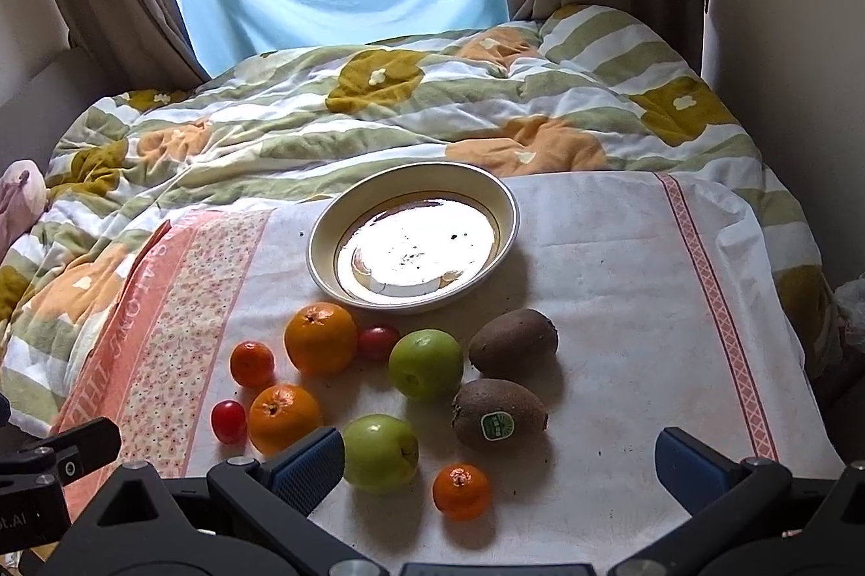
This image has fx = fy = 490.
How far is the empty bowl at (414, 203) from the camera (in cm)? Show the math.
Physical size ≈ 19.7 cm
Opposite edges: (307, 254), (519, 222)
Apparent size = √((519 - 307)² + (254 - 222)²) = 214 px
Depth = focal length · physical size / apparent size = 490 · 19.7 / 214 = 45.1 cm
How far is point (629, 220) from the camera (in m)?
0.461
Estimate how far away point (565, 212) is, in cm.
47.4
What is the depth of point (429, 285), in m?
0.421
